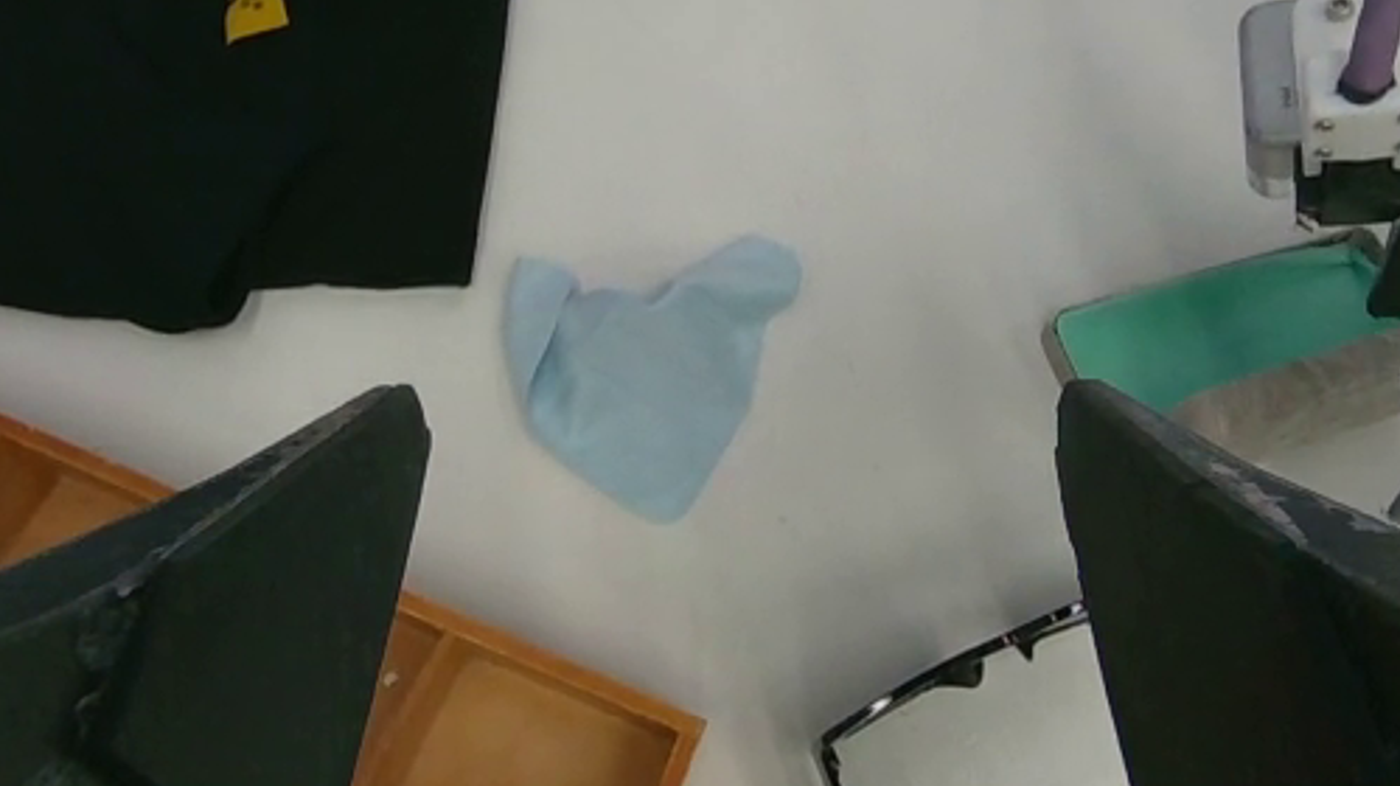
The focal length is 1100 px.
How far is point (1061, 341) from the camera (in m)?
0.447
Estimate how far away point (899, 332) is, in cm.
45.8
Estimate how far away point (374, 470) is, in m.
0.128
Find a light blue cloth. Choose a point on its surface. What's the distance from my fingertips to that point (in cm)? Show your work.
Where the fingertips would meet: at (734, 406), depth ≈ 14.9 cm
Light blue cloth: at (632, 380), depth ≈ 42.8 cm
Forward = object depth - fingertip depth = 42.8 - 14.9 = 27.9 cm
Right of the fingertips ≈ -4.4 cm
Down from the fingertips ≈ 2.6 cm
Total distance = √(forward² + right² + down²) = √(27.9² + (-4.4)² + 2.6²) = 28.4 cm
